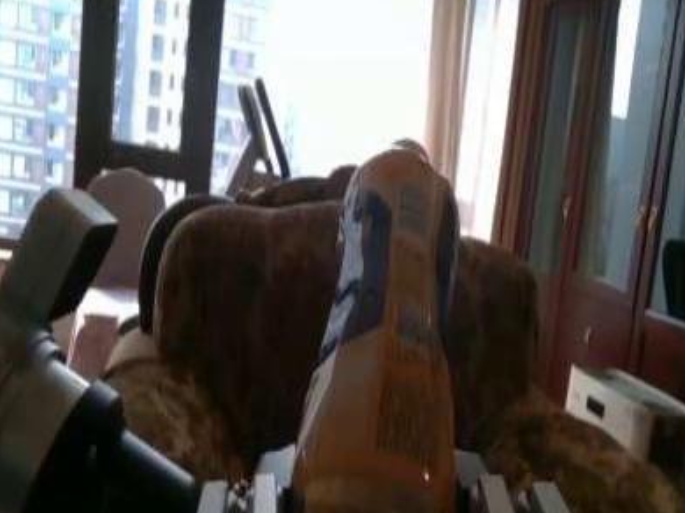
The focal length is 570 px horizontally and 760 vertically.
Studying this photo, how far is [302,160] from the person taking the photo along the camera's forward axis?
11.179ft

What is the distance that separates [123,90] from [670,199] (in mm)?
2789

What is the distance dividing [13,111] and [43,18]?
41.4 cm

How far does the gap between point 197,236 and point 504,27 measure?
8.937 feet

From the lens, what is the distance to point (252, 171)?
2464 mm

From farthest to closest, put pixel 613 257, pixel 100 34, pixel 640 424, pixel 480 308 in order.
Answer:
pixel 100 34 → pixel 613 257 → pixel 640 424 → pixel 480 308

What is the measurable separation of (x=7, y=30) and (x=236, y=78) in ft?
4.00

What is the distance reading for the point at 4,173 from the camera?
123.81 inches

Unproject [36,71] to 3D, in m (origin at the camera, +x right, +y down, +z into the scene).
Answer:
(-1.675, -0.760, 3.130)

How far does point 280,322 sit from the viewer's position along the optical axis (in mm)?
1336

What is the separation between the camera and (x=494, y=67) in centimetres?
348.8

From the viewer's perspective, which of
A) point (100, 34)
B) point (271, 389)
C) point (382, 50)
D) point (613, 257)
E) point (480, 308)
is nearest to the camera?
point (271, 389)

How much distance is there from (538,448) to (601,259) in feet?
5.54

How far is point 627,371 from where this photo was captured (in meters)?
2.46

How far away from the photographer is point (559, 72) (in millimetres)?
3213

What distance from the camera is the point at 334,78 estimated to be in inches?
137.85

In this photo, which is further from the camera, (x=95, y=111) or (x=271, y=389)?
(x=95, y=111)

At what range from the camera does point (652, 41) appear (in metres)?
2.51

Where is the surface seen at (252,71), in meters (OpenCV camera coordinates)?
(-0.527, -0.816, 3.373)

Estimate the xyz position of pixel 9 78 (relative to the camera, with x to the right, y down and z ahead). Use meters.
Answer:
(-1.807, -0.726, 3.105)

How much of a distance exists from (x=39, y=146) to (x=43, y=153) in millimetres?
33

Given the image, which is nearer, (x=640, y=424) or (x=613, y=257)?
(x=640, y=424)
